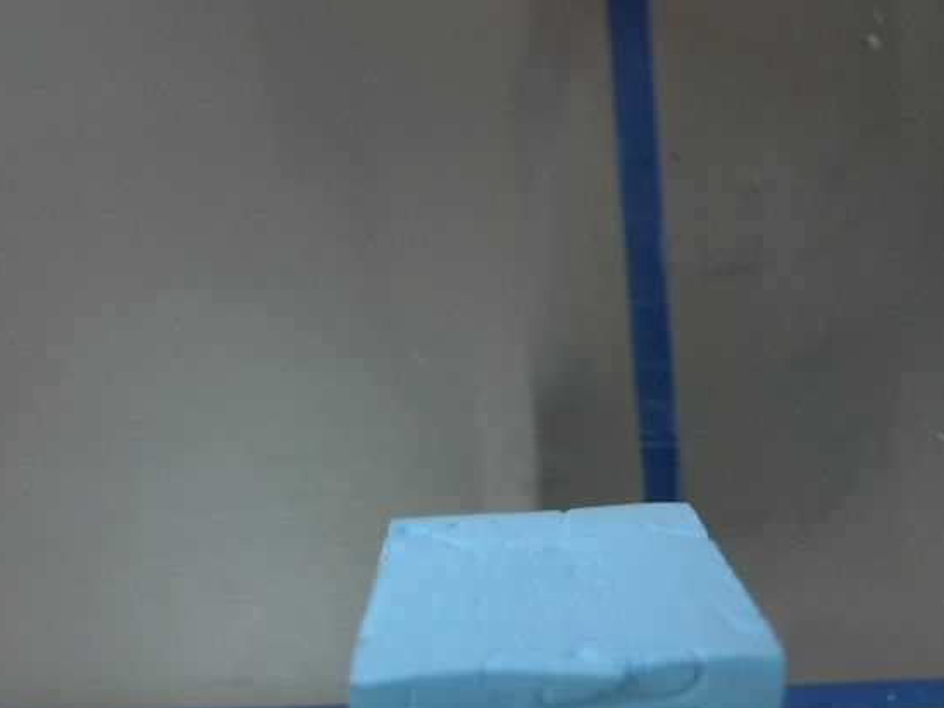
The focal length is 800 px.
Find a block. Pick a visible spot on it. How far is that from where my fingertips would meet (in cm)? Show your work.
Where the fingertips would meet: pixel (550, 703), depth ≈ 16.0 cm
Block: pixel (565, 667), depth ≈ 11.0 cm
Forward = object depth - fingertip depth = 11.0 - 16.0 = -5.0 cm
Right of the fingertips ≈ -0.2 cm
Down from the fingertips ≈ -2.3 cm
Straight-line distance = sqrt(forward^2 + right^2 + down^2) = sqrt((-5.0)^2 + (-0.2)^2 + (-2.3)^2) = 5.5 cm
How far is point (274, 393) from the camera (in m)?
0.22
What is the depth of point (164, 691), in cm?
24.1
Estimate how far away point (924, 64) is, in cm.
18.7
